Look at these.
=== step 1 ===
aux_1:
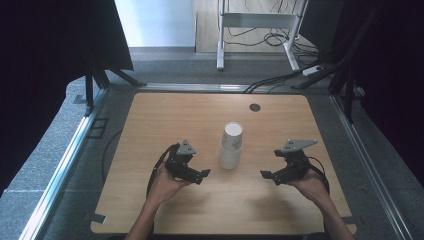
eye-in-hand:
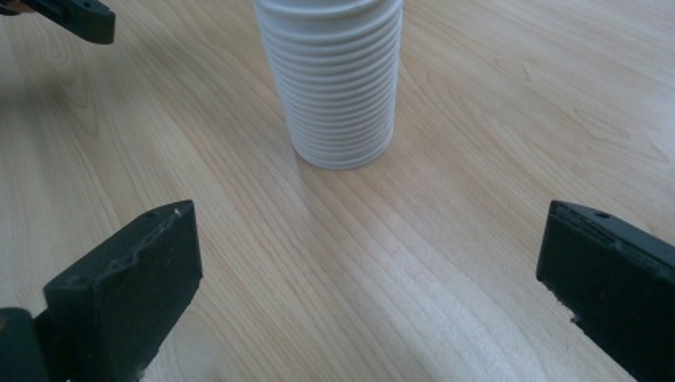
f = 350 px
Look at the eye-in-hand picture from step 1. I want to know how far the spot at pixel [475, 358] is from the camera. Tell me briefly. Estimated at 166 millimeters.
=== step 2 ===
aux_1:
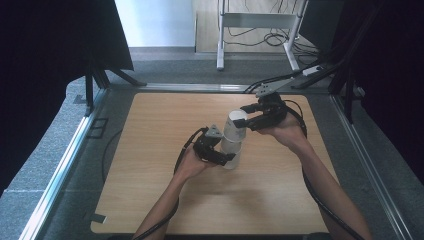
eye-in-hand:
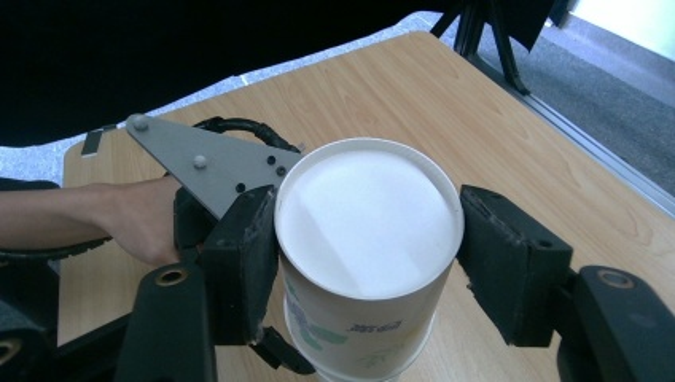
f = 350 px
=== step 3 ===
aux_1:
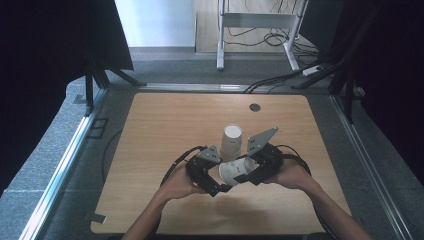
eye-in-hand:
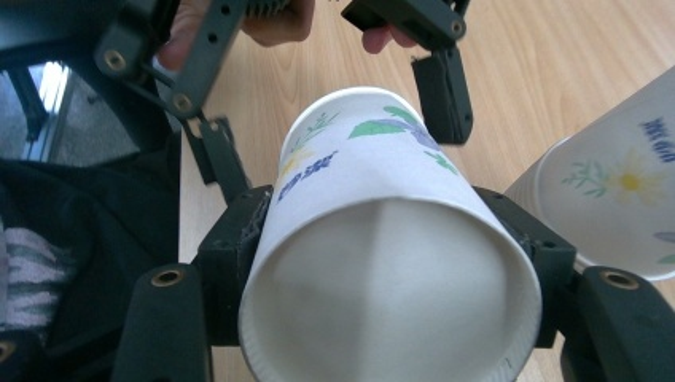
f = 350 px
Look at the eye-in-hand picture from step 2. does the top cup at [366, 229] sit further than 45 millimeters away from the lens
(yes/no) Yes
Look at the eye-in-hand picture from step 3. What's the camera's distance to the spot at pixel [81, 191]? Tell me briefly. 327 millimeters.
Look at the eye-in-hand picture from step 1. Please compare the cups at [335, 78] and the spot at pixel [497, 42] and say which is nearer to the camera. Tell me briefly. Closer: the cups at [335, 78]
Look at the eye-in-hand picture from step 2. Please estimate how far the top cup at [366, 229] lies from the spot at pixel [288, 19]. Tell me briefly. Roughly 1378 millimeters.
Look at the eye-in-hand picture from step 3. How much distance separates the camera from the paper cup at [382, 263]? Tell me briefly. Somewhere near 73 millimeters.
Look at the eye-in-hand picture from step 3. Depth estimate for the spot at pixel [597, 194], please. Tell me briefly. The spot at pixel [597, 194] sits about 126 millimeters away.
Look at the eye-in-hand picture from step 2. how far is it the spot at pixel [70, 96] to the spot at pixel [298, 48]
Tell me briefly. The distance is about 805 millimeters.
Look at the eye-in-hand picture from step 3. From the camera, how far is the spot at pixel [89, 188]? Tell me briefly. It's 335 millimeters away.
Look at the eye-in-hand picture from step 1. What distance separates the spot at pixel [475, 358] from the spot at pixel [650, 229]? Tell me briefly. Best guess: 125 millimeters.
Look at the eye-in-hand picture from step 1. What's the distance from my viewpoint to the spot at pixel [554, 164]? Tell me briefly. Roughly 218 millimeters from the viewpoint.
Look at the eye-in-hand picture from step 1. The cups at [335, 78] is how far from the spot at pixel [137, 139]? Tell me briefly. roughly 180 millimeters
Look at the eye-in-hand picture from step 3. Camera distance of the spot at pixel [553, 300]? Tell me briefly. Depth: 73 millimeters.
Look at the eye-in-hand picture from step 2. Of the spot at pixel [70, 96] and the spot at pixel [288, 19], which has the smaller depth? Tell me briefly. The spot at pixel [70, 96] is closest.
